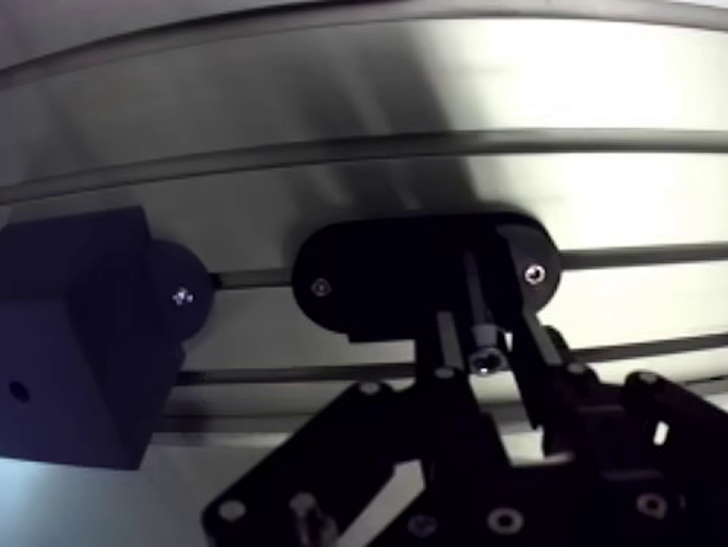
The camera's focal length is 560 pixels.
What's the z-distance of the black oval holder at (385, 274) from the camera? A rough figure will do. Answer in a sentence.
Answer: Along the camera's viewing axis, the black oval holder at (385, 274) is 205 millimetres out.
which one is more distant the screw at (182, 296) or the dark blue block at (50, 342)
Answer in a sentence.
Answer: Measured from the camera, the farther of the screw at (182, 296) and the dark blue block at (50, 342) is the screw.
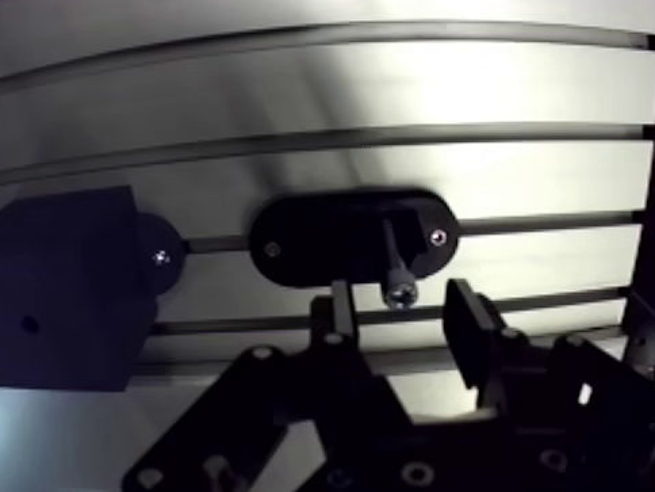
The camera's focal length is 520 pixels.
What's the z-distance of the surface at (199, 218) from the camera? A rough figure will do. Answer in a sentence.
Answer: Along the camera's viewing axis, the surface at (199, 218) is 257 millimetres out.
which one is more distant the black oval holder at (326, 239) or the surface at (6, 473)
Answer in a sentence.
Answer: Measured from the camera, the farther of the black oval holder at (326, 239) and the surface at (6, 473) is the surface at (6, 473).
